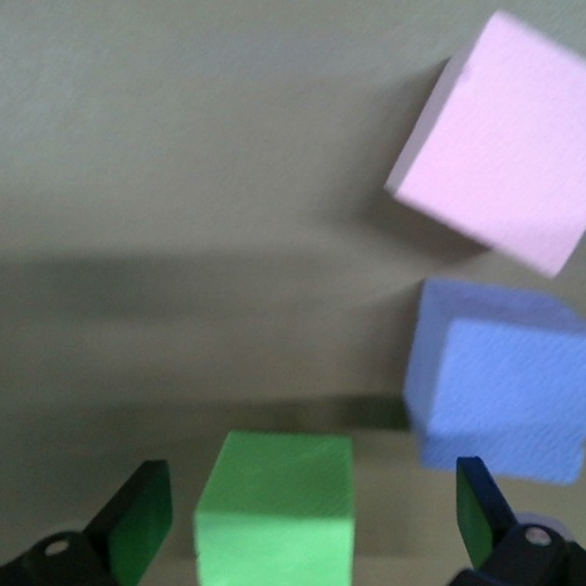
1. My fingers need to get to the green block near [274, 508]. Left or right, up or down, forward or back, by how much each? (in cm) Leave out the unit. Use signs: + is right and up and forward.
-1.5, -2.1, 0.8
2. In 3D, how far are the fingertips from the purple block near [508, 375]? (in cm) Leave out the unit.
7.3
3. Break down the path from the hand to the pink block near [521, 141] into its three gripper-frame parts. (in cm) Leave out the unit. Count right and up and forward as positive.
6.3, 10.5, -0.7
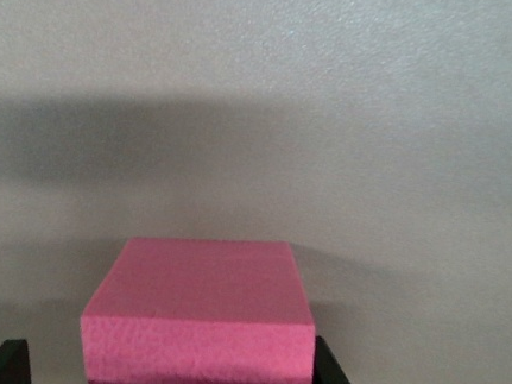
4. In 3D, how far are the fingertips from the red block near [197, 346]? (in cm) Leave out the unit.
5.3
